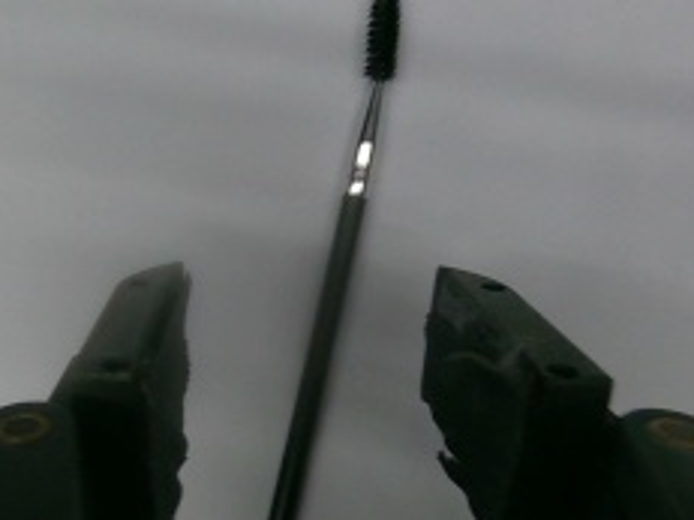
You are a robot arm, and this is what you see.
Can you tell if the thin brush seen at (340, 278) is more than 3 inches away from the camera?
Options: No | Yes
Yes
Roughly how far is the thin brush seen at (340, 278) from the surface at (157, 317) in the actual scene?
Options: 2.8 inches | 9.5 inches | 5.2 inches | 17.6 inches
2.8 inches
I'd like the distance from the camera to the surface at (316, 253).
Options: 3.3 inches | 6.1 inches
6.1 inches
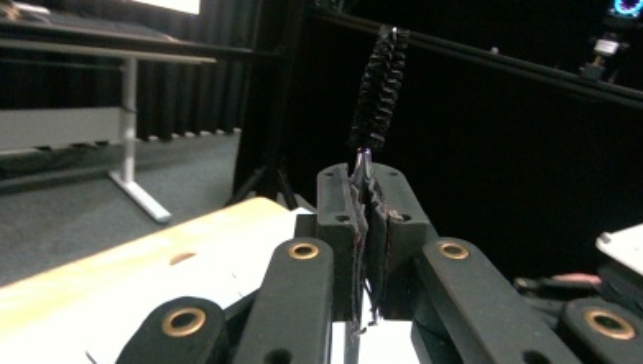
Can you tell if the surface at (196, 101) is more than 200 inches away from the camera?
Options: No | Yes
No
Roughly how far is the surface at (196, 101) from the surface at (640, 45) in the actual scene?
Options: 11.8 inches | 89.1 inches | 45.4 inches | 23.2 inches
89.1 inches
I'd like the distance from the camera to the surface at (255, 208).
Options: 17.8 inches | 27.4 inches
27.4 inches
